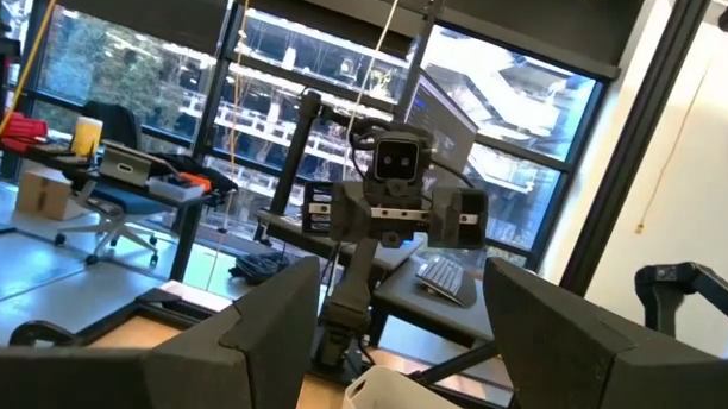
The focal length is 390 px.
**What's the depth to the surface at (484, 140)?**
336.1 cm or so.

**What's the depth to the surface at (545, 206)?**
341.2 cm or so.

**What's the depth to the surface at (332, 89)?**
337.0 cm or so.

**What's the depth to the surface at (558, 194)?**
334.8 cm or so.

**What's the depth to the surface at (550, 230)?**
339.2 cm or so.

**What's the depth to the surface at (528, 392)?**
7.9 cm or so.

